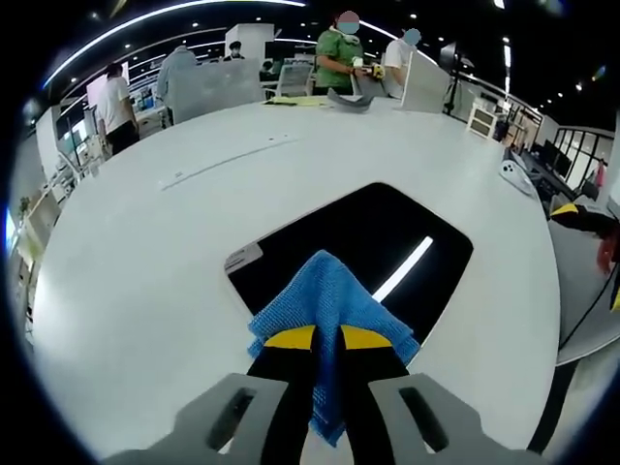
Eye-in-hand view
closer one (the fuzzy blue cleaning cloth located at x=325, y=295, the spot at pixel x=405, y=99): fuzzy blue cleaning cloth located at x=325, y=295
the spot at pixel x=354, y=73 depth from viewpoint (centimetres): 109
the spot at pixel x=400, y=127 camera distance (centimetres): 55
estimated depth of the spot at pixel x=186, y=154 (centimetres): 34
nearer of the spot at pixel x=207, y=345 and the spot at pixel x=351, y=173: spot at pixel x=207, y=345
